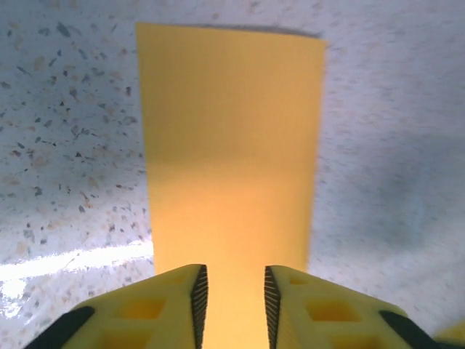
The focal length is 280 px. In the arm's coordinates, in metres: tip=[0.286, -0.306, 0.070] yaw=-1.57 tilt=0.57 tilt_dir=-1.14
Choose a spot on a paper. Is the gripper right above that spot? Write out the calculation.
Paper: at (231, 153)
Spot straight below the gripper: (180, 220)
Gap right in the image ≈ 0.028 m
Gap up in the image ≈ 0.031 m
Image right, in the arm's axes = (cos(yaw), sin(yaw)) = (cos(-1.57), sin(-1.57)) = (0.001, -1.000)
Image up, in the arm's axes = (-sin(yaw), cos(yaw)) = (1.000, 0.001)
Move = gap right · image right + gap up · image up = 0.028 · (0.001, -1.000) + 0.031 · (1.000, 0.001) = (0.031, -0.028) m
New position = tip + move = (0.286, -0.306) + (0.031, -0.028) = (0.317, -0.334) m
Distance to move = √(0.031² + (-0.028)²) = 0.042 m
Lined up (within 0.02 m)? 0.042 ≥ 0.02, so no
